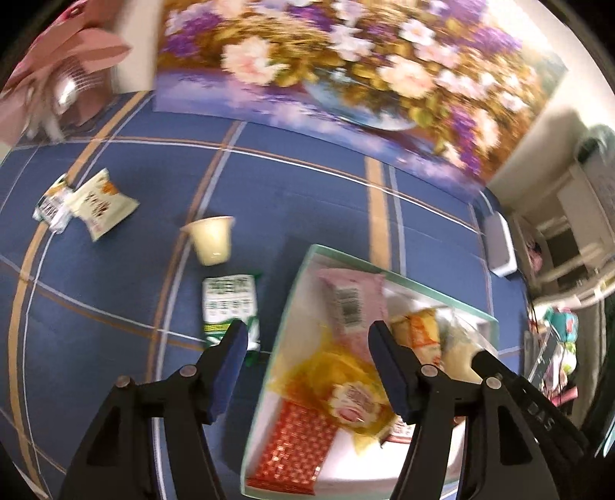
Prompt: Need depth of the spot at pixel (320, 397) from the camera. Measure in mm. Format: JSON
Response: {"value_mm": 143}

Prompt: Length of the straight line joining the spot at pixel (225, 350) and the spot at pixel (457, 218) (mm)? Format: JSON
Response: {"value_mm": 409}

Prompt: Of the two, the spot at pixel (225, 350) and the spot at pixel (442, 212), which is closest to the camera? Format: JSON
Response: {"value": "spot at pixel (225, 350)"}

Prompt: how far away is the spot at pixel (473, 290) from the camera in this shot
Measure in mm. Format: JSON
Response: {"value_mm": 293}

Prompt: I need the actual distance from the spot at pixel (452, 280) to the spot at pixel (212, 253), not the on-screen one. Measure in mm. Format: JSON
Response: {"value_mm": 302}

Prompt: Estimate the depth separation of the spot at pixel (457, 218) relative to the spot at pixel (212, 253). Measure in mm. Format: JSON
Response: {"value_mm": 158}

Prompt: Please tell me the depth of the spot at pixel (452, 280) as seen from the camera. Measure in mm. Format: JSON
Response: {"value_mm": 285}

